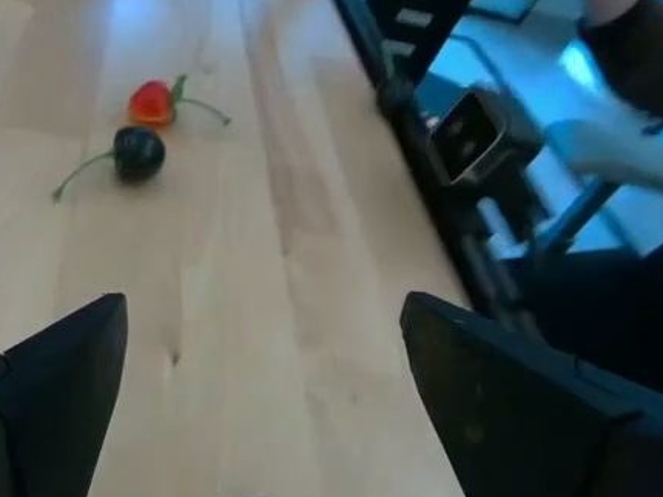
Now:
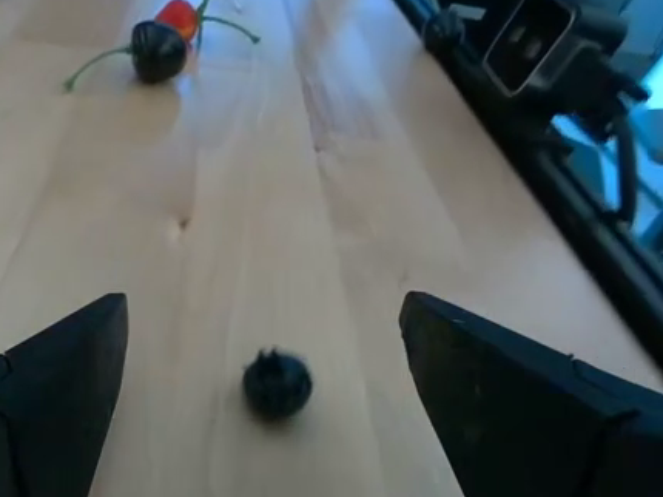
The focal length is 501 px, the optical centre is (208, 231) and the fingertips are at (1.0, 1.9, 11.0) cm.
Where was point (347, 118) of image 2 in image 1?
[309, 206]
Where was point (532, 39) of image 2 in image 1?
[468, 139]
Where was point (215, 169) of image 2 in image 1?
[198, 289]
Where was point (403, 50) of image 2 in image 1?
[357, 110]
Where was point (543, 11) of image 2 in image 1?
[479, 114]
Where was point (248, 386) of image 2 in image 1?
out of view
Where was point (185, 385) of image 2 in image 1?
out of view
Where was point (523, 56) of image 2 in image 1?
[460, 150]
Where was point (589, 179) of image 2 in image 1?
[504, 264]
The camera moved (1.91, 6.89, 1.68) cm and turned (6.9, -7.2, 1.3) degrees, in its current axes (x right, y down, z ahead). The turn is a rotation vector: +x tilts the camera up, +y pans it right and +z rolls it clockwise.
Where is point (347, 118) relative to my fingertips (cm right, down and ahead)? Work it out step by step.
In image 1: (309, 206)
Lens distortion: small
Corrected for the turn = (309, 206) rotated by (-6.9, 7.2, -1.3) degrees = (377, 264)
Disparity in y = 264 - 118 = 146 px
Pixels from centre = 264 - 231 = 33 px
Depth = (focal length · move down - pixels from centre · move ahead) / disparity = (501 · 6.89 - 33 · 1.68) / 146 = (3451.89 - 55.44) / 146 = 3396.45 / 146 = 23.3 cm
Right of the camera = (x - centre x) · depth / focal length = (347 - 208) · 23.3 / 501 = 6.5 cm
Down from the camera = (y - centre y) · depth / focal length = (118 - 231) · 23.3 / 501 = -5.3 cm
From the fingertips = (right, down, depth) - fingertips = (6.5, -5.3, 23.3) - (1.0, 1.9, 11.0) = (5.5, -7.2, 12.3) cm
Would the fingertips close on that exact spot? no
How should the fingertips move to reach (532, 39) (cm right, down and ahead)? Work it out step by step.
In image 1: (468, 139)
Lens distortion: small
Corrected for the turn = (468, 139) rotated by (-6.9, 7.2, -1.3) degrees = (547, 189)
Disparity in y = 189 - 39 = 150 px
Pixels from centre = 189 - 231 = -42 px
Depth = (focal length · move down - pixels from centre · move ahead) / disparity = (501 · 6.89 - (-42) · 1.68) / 150 = (3451.89 - (-70.56)) / 150 = 3522.45 / 150 = 23.5 cm
Right of the camera ≈ 15.4 cm
Down from the camera ≈ -9.2 cm
From the fingertips = (right, down, depth) - fingertips = (15.4, -9.2, 23.5) - (1.0, 1.9, 11.0) = (14.4, -11.1, 12.5) cm
Would the fingertips close on that exact spot? no
